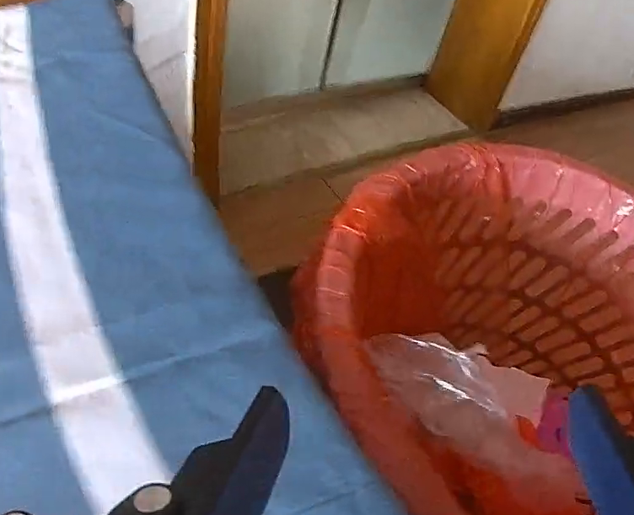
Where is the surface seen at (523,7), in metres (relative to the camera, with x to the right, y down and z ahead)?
(0.571, -0.745, 1.303)

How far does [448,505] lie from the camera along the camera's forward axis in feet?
0.546

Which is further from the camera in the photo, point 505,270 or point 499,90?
point 499,90

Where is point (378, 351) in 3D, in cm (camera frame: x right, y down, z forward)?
(2.6, 4.0, 21.9)

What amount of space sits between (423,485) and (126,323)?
0.126 metres

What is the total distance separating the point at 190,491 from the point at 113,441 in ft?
0.319

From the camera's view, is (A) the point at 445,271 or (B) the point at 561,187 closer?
(B) the point at 561,187

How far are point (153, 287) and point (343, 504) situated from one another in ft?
0.364

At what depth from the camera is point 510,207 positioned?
337 millimetres

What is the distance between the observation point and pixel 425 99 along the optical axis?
1.753 m

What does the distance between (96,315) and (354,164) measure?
1337 millimetres

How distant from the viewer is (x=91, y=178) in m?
0.240

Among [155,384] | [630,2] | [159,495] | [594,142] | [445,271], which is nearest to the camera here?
[159,495]

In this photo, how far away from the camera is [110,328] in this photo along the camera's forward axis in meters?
0.189

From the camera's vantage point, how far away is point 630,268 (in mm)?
324

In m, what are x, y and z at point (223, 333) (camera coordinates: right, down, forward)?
(-0.036, 0.028, 0.196)

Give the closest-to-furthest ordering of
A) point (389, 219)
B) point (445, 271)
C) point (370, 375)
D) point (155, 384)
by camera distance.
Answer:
1. point (155, 384)
2. point (370, 375)
3. point (389, 219)
4. point (445, 271)

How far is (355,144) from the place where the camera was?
1530 mm

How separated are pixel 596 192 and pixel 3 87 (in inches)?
16.01

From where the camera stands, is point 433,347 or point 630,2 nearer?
point 433,347

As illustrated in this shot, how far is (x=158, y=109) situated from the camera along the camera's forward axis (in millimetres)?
284

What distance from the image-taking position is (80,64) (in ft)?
1.007

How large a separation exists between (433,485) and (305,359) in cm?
7.5
